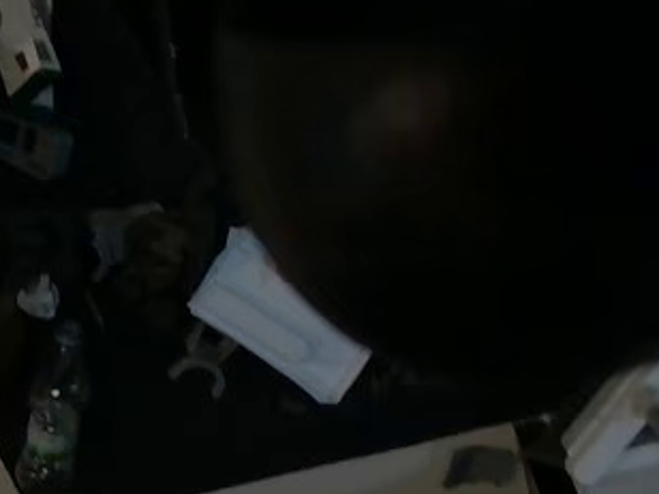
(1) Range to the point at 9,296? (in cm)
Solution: 76.6
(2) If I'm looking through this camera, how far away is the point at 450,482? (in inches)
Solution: 35.4
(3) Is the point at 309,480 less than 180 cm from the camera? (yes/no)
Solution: yes
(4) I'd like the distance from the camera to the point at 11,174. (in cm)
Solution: 72.6
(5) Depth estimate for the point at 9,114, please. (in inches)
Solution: 27.8
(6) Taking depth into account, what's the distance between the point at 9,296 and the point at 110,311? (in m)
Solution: 0.095
